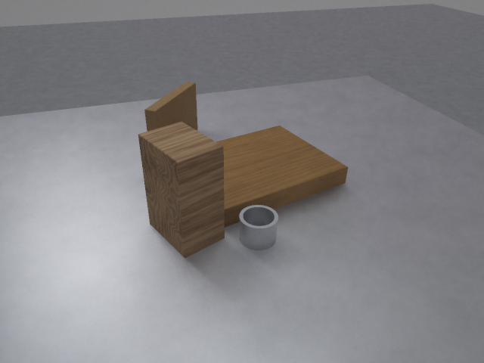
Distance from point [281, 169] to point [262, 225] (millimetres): 107
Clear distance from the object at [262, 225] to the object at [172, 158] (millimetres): 18
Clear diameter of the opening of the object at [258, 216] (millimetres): 37
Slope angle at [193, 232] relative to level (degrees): 90
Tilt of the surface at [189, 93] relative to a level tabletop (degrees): 89
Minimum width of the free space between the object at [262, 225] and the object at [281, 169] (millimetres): 15
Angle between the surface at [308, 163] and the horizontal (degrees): 0
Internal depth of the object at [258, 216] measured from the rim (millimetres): 27
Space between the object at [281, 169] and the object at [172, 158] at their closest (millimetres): 9
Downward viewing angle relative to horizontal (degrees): 32
